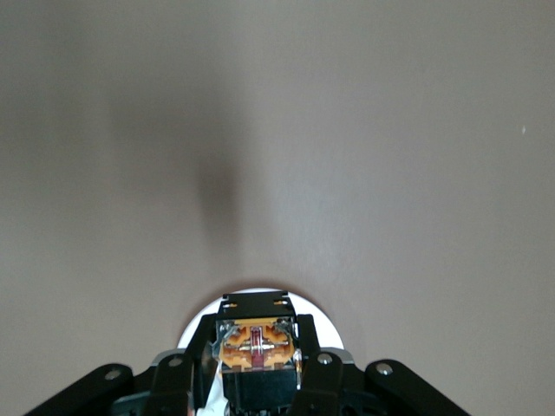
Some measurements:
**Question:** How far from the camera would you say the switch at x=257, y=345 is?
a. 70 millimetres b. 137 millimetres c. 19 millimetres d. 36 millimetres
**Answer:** b.

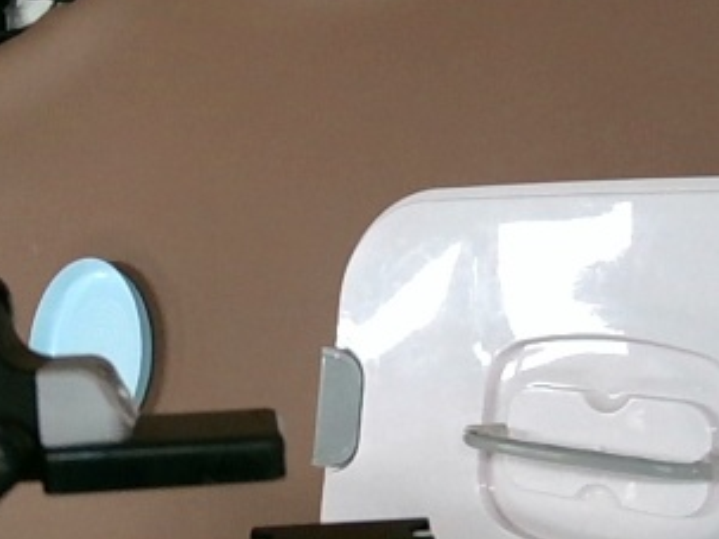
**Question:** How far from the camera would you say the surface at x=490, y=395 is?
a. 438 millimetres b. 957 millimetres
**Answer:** a.

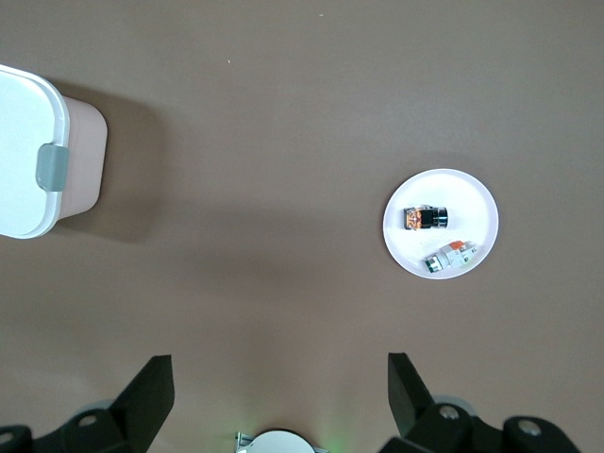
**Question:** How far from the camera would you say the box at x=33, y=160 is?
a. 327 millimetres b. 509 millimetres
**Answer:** b.

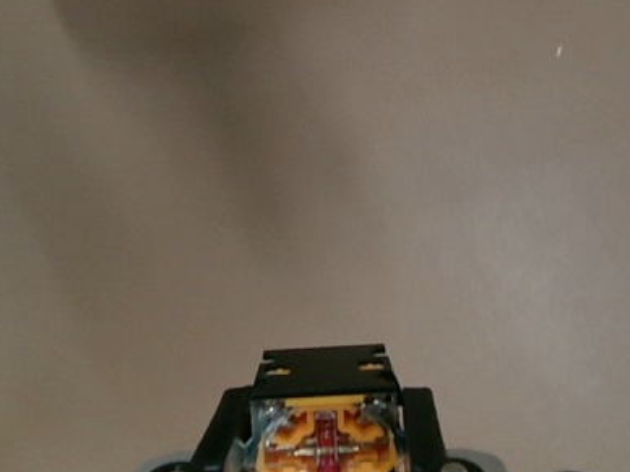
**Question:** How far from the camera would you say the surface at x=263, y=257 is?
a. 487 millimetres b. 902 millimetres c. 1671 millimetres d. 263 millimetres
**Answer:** a.

